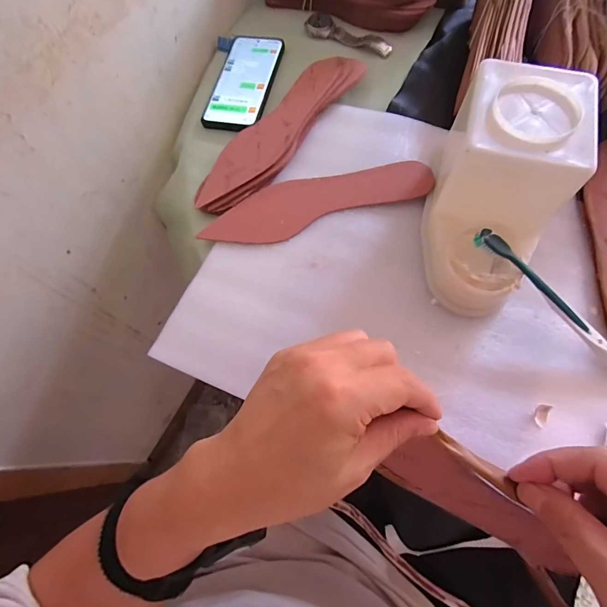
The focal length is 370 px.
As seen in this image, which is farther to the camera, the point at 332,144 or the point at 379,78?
the point at 379,78

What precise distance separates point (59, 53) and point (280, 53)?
27.9 centimetres

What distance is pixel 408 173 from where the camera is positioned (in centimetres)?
39.4

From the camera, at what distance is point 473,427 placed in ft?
1.019

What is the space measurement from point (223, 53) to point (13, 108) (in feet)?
0.992

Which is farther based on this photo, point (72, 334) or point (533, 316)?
point (72, 334)

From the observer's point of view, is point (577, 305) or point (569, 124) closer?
point (569, 124)

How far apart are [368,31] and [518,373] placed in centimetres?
49.1

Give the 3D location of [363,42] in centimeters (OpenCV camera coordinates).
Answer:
(8.4, -36.4, 50.6)

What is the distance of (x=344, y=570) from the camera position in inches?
15.29

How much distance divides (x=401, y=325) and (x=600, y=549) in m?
0.200

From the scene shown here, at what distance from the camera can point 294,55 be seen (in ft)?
1.673

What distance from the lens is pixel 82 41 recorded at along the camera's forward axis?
373 millimetres

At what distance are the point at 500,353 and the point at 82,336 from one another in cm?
55.2

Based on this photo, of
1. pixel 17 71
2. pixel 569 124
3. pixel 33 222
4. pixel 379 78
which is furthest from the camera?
pixel 379 78

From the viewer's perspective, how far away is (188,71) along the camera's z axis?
51.5 centimetres

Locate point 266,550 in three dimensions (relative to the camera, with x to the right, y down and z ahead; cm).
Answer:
(-3.9, 26.2, 39.1)

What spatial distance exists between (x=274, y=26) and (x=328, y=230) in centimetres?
37.4

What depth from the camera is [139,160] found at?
1.659 feet

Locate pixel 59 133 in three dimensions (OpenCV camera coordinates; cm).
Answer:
(-26.1, -18.2, 39.1)

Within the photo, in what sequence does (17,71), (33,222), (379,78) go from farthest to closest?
(379,78), (33,222), (17,71)

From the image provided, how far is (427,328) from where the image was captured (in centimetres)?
34.4

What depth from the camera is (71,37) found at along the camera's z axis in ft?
1.189
